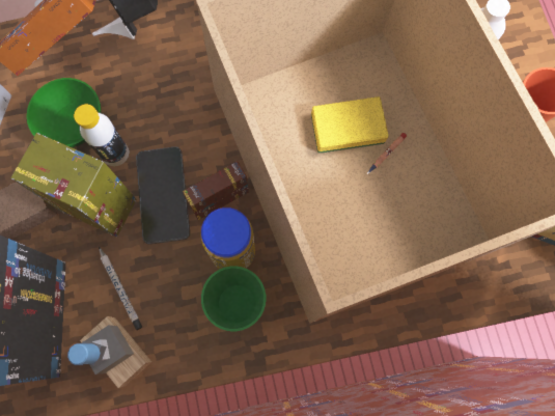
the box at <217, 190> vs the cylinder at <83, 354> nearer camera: The cylinder
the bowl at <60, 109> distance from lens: 32in
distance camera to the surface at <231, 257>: 25in
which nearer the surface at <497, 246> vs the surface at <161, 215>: The surface at <497, 246>
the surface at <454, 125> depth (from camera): 29in
